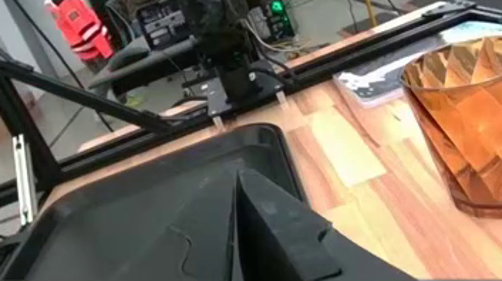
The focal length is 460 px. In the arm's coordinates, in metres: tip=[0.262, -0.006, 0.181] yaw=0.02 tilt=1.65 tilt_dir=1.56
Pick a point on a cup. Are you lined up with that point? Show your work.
Cup: pixel (464, 68)
Going straight down, the gripper lands: below the picture
Error right in the picture: about 0.176 m
Error up in the picture: about 0.251 m
Picture right, in the arm's axes = (cos(yaw), sin(yaw)) = (cos(0.02), sin(0.02)) = (1.000, 0.020)
Picture up, in the arm's axes = (-sin(yaw), cos(yaw)) = (-0.020, 1.000)
Move = error right * picture right + error up * picture up = 0.176 * (1.000, 0.020) + 0.251 * (-0.020, 1.000) = (0.171, 0.255) m
New position = tip + move = (0.262, -0.006) + (0.171, 0.255) = (0.433, 0.249) m
Length of the move = sqrt(0.171^2 + 0.255^2) = 0.307 m
Lined up (within 0.02 m)? 0.307 >= 0.02, so no
